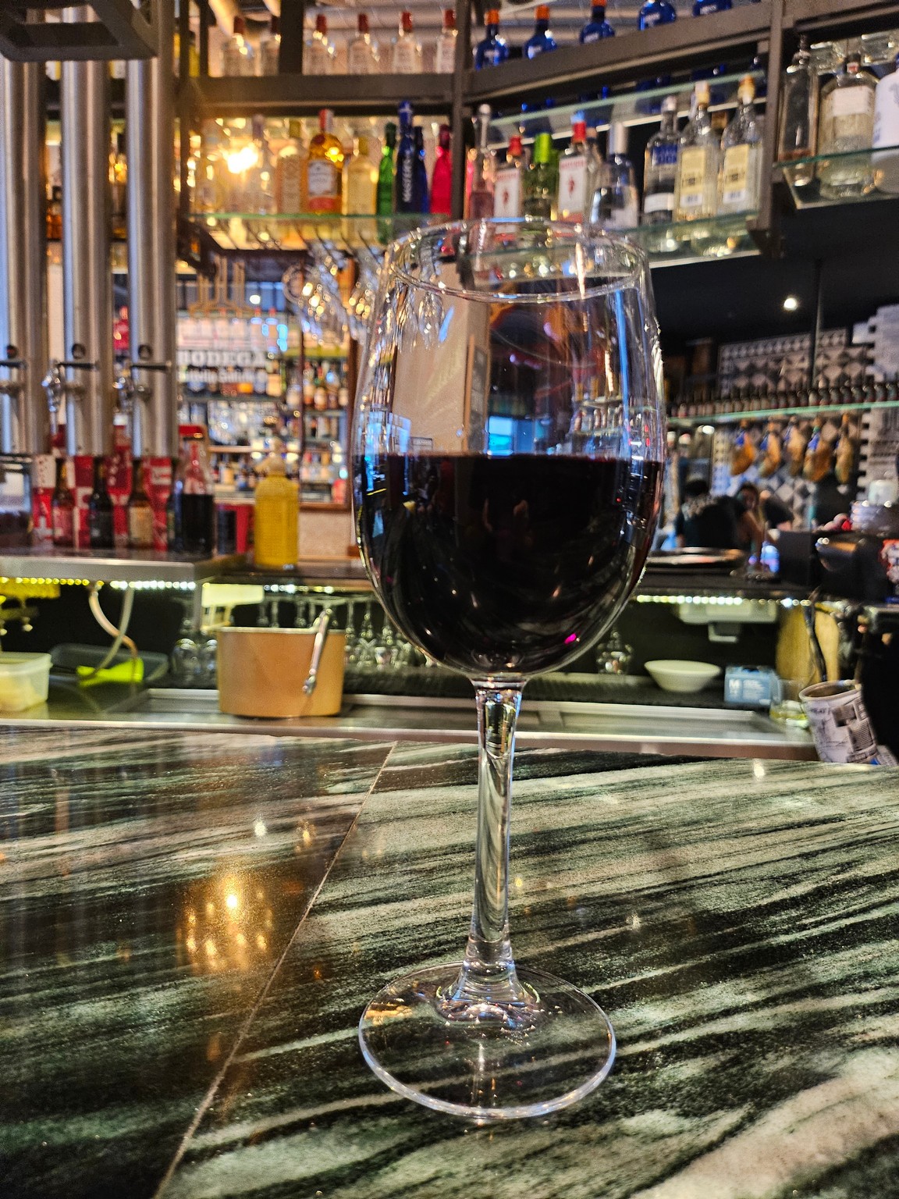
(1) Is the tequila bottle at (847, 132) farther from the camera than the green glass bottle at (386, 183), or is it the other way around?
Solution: green glass bottle
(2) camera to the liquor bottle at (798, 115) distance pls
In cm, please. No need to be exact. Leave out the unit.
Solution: 254
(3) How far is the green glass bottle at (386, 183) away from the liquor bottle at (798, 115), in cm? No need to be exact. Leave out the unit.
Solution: 91
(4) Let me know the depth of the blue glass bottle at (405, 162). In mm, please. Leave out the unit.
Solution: 2903
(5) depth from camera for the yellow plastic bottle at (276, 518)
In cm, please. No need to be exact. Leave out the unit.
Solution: 276
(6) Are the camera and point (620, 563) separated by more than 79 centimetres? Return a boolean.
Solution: True
